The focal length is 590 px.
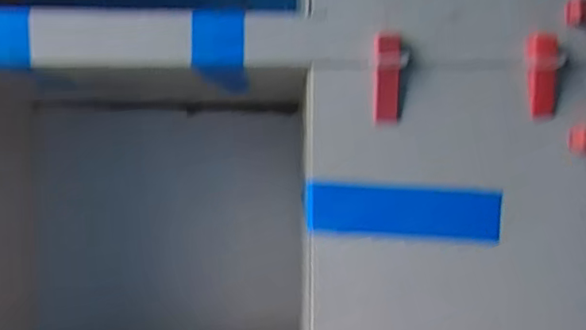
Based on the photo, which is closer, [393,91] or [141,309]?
[393,91]

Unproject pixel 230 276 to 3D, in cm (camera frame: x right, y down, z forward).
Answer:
(-8.8, 15.7, 83.4)

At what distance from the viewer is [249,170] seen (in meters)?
0.839

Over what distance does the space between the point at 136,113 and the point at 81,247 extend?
203 millimetres

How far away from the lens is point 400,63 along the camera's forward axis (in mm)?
486

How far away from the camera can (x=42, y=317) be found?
79.1cm

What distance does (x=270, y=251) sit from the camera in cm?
82.4

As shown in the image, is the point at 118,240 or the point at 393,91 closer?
the point at 393,91

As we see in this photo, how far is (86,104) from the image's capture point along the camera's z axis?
2.724 feet

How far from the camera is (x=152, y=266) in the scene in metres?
0.839

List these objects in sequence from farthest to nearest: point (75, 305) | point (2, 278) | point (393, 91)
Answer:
point (75, 305) > point (2, 278) > point (393, 91)

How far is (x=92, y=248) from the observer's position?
83.0cm

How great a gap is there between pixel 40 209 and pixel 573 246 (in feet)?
2.183

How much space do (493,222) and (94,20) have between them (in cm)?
37.7

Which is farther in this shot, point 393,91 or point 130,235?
point 130,235

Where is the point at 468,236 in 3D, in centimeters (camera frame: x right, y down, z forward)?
(15.2, 6.2, 51.6)

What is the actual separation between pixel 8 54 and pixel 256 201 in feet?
1.372

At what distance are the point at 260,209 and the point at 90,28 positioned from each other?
0.398 metres

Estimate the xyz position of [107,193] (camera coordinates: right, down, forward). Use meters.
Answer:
(-0.264, 0.041, 0.844)

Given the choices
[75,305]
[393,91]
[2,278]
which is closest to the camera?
[393,91]

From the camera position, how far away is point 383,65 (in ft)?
1.579

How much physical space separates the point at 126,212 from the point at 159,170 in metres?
0.077

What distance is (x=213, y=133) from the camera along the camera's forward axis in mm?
848
